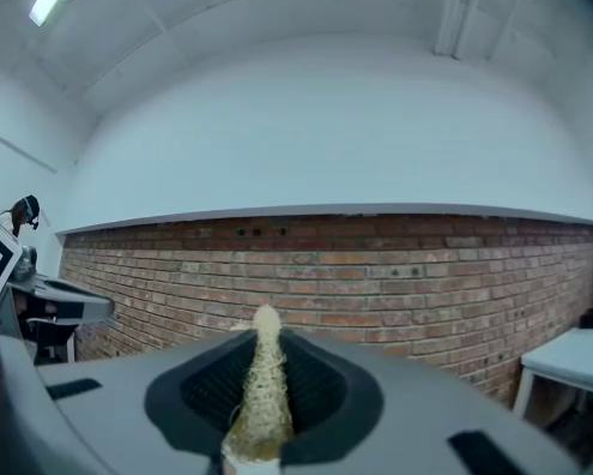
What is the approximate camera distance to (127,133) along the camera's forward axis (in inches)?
39.36

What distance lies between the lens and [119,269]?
0.813m

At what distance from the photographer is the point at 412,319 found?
61.2 cm

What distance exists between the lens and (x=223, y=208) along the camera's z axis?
0.672 metres

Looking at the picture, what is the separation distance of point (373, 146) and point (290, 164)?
34.5cm

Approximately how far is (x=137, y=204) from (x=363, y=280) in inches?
46.06

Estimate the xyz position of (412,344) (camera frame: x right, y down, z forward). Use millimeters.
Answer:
(454, 401, 584)

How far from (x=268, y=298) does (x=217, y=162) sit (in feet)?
2.104

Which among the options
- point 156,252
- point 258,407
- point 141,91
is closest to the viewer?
point 258,407

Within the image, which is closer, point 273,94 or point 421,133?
point 421,133

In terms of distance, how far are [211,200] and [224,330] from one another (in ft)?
1.805

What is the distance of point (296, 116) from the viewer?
763 mm

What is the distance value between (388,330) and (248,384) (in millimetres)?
695

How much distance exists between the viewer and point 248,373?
93 mm

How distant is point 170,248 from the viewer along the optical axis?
31.70 inches

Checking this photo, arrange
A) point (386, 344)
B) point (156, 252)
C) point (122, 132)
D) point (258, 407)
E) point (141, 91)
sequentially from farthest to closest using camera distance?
point (141, 91), point (122, 132), point (156, 252), point (386, 344), point (258, 407)

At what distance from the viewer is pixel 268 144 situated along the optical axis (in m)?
0.734

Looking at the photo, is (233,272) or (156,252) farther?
(156,252)

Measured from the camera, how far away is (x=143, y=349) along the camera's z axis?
0.659 metres

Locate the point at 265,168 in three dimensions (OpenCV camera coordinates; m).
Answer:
(-0.122, -0.281, 0.700)

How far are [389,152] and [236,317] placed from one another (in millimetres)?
910

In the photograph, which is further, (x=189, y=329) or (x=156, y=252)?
(x=156, y=252)

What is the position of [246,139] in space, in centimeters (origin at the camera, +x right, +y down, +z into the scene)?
(-22.4, -45.7, 75.9)
